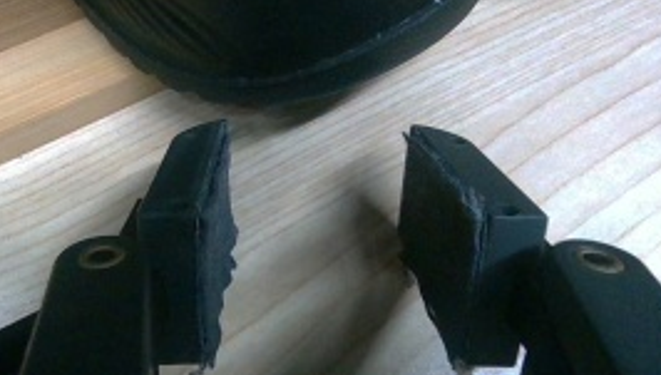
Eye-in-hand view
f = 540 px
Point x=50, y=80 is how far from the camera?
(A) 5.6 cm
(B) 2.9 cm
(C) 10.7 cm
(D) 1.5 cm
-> C
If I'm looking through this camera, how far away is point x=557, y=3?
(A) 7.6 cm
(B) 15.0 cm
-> B
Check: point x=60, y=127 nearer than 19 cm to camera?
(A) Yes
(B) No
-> A
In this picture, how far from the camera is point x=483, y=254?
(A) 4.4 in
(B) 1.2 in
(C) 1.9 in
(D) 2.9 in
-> D
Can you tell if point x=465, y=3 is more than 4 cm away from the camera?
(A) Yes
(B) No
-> A
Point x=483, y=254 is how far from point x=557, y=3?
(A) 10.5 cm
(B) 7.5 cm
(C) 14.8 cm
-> A
